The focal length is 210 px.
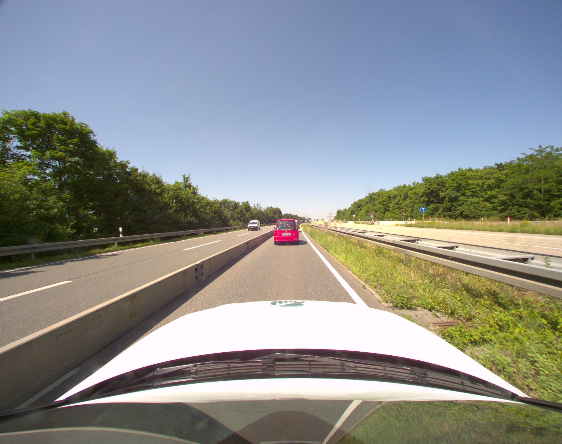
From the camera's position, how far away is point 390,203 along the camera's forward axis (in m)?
66.1

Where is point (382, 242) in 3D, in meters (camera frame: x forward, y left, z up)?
(6.31, -2.93, -0.63)

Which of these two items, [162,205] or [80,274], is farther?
[162,205]

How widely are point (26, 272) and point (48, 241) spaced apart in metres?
5.63

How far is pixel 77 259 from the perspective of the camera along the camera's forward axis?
9346 mm

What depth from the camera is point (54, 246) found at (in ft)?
30.4

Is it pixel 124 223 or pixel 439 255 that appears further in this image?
pixel 124 223

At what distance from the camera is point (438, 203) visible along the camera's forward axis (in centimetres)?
4116

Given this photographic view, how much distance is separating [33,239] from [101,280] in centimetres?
823

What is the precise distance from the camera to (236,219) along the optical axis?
47.6 meters

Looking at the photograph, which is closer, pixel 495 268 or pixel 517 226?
pixel 495 268

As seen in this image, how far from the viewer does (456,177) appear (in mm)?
37260

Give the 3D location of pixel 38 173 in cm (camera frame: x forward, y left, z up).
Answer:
(1234, 1448, 275)

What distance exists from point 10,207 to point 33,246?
2.87m

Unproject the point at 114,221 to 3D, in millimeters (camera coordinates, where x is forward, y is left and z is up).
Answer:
(16128, 13092, -84)

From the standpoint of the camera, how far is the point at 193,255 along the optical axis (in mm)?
9769

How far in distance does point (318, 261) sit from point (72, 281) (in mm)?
7289

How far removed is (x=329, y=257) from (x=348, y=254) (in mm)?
1383

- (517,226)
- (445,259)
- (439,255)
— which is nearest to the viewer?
(445,259)

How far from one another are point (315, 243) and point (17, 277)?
12.7 m

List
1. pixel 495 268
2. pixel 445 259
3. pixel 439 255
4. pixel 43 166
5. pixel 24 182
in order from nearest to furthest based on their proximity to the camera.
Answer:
1. pixel 495 268
2. pixel 445 259
3. pixel 439 255
4. pixel 24 182
5. pixel 43 166

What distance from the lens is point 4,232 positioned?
8.84 m

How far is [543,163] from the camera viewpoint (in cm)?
2728
